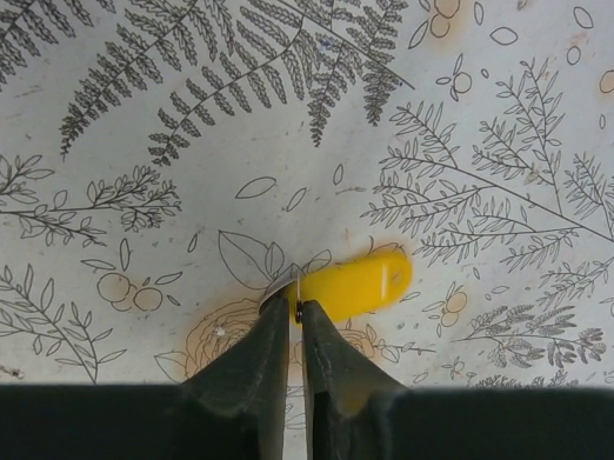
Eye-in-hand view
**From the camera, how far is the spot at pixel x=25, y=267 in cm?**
11.8 centimetres.

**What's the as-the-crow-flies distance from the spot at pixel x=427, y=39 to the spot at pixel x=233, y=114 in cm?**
6.1 centimetres.

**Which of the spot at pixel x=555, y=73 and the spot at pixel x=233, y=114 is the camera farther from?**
The spot at pixel x=555, y=73.

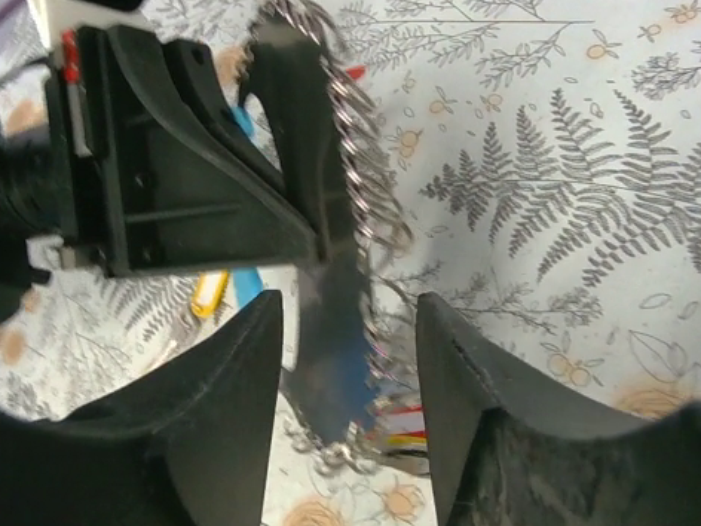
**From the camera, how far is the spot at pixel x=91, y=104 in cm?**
21.5 centimetres.

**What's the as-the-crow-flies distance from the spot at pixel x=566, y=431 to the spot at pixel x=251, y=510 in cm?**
6.7 centimetres.

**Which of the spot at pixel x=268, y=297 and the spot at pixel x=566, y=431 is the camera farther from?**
The spot at pixel x=268, y=297.

